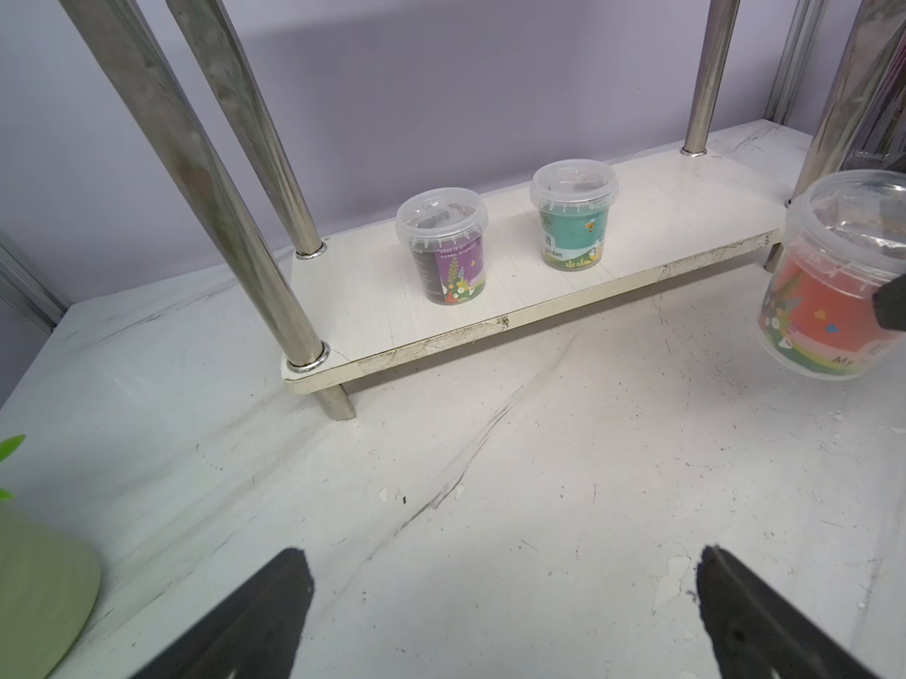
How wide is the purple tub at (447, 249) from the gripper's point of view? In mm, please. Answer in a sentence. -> It measures about 57 mm.
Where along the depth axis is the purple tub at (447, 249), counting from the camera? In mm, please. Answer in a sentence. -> It's roughly 284 mm from the lens.
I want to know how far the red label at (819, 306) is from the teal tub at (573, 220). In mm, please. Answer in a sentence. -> My estimate is 176 mm.
